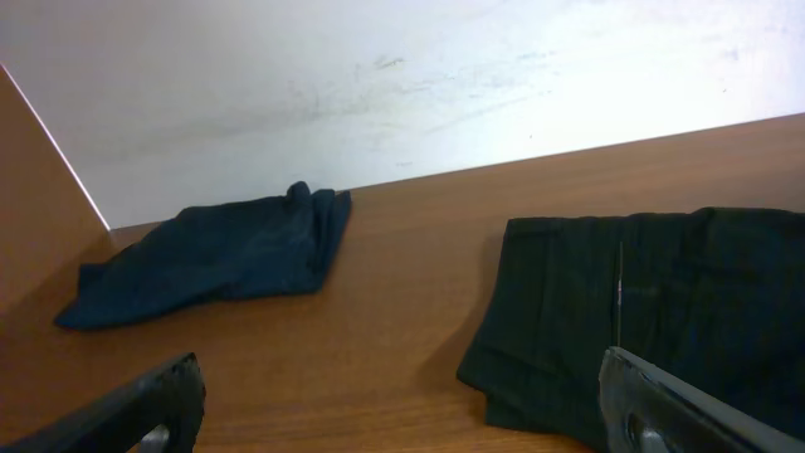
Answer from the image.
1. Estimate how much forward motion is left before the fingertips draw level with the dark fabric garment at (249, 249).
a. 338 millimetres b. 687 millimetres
a
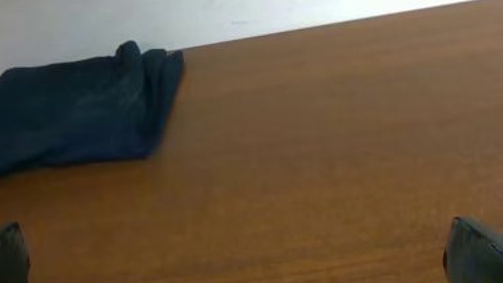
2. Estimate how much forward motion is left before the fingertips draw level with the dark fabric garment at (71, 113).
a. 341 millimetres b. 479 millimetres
a
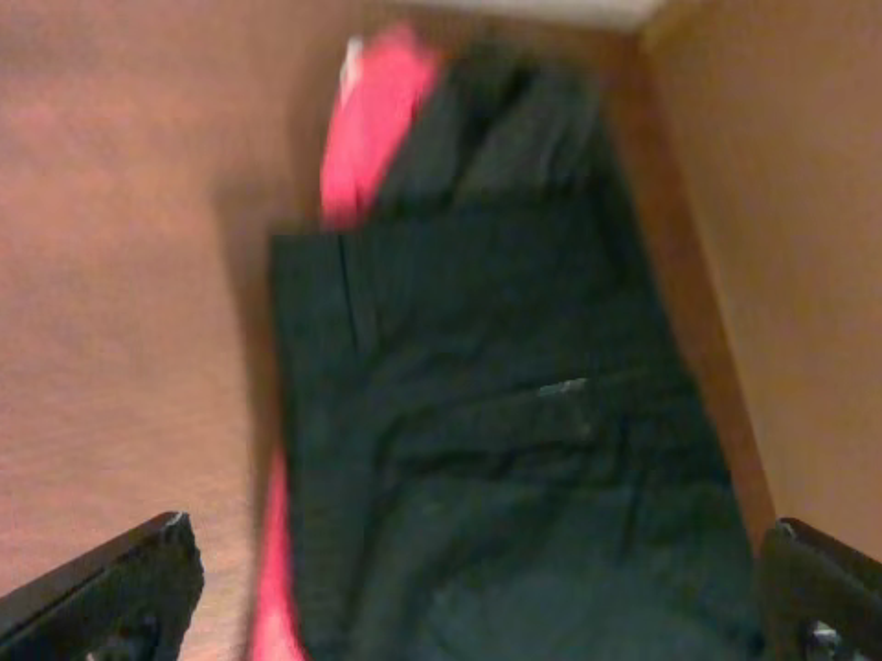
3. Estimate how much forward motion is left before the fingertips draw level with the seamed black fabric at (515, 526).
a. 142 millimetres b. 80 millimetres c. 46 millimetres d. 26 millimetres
a
